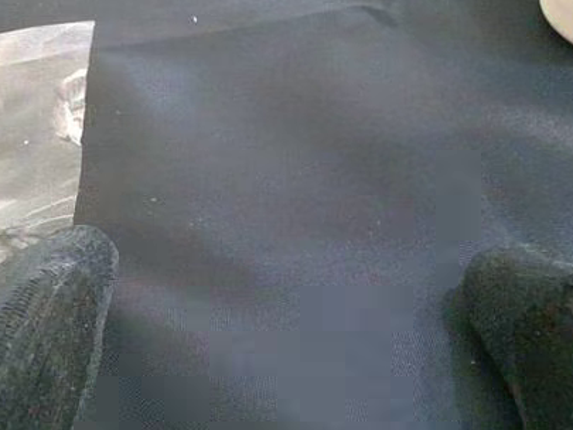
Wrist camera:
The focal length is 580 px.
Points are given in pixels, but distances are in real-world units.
Prompt: From the spot at pixel (375, 408), how far is the spot at pixel (239, 106)? Don't use digits.
Response: three inches

Prompt: farther from camera: the spot at pixel (375, 408) than the spot at pixel (116, 67)? True or false?
Response: false

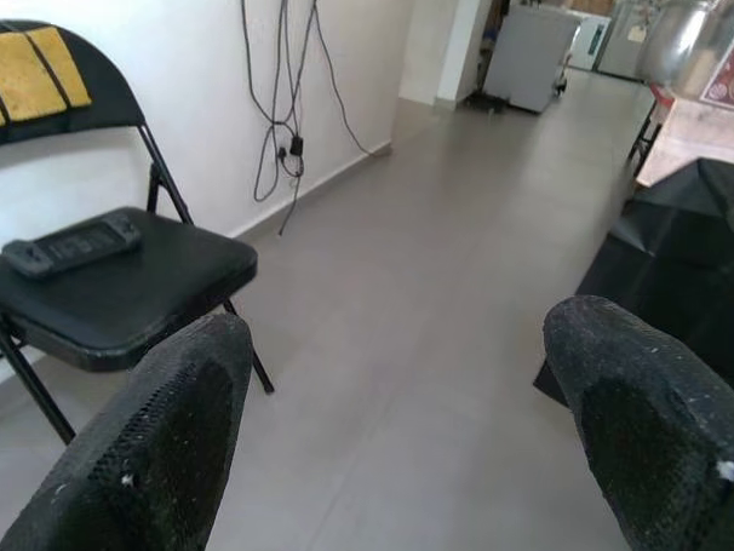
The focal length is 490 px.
Prompt: From the spot at pixel (302, 155), how far is the spot at pixel (188, 313)? Don't use digits.
Response: forty-two inches

Prompt: farther from camera: the spot at pixel (93, 36) than the spot at pixel (58, 503)? True or false?
Response: true

